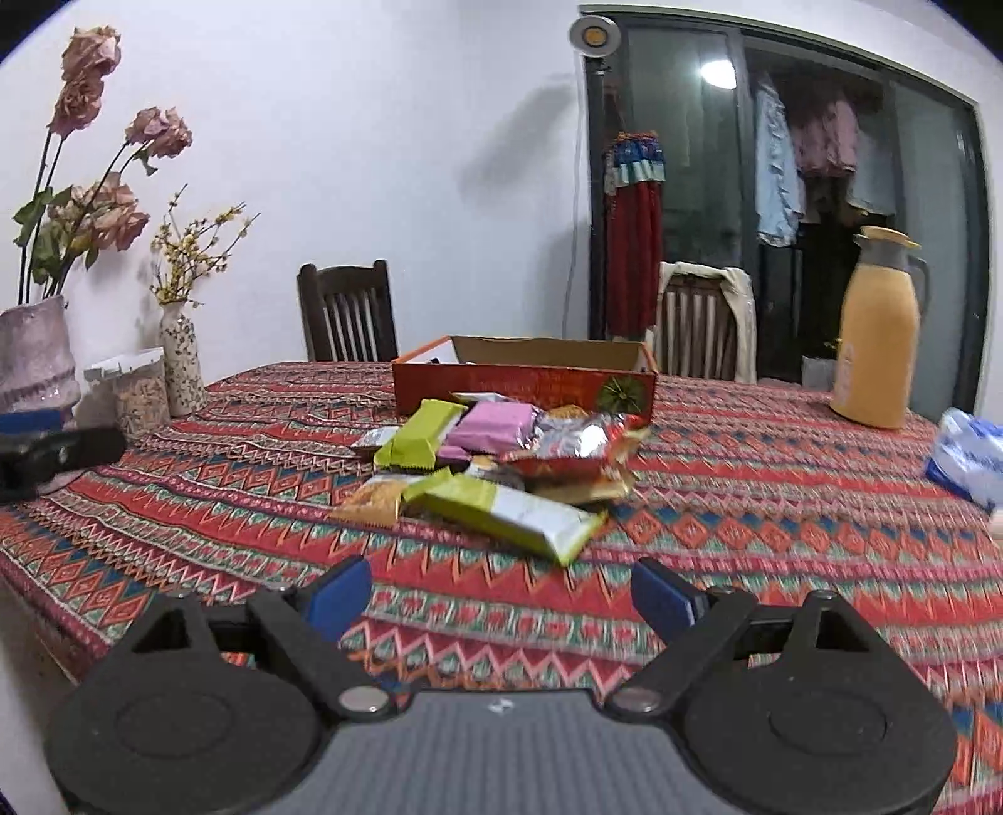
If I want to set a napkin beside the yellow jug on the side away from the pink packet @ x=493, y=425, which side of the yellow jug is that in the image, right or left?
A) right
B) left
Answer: A
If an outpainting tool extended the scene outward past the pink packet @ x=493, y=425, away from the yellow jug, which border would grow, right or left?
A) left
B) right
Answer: A
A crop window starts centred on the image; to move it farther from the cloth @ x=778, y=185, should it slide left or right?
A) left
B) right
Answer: A
